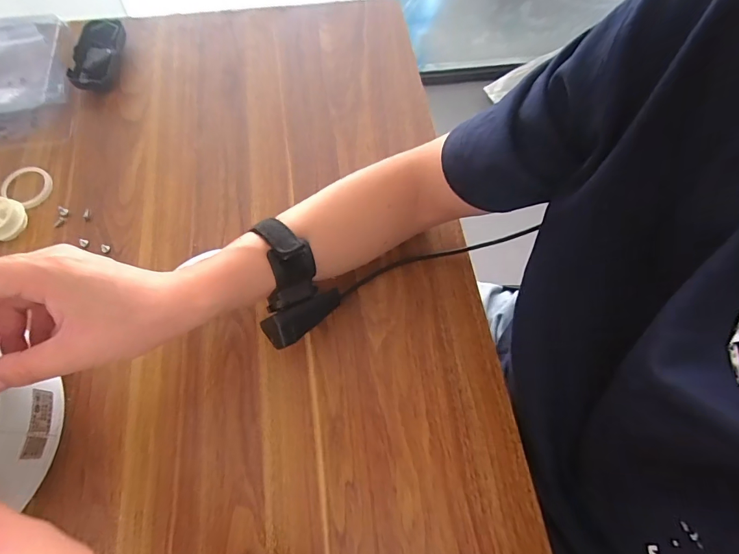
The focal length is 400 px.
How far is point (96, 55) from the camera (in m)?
0.518
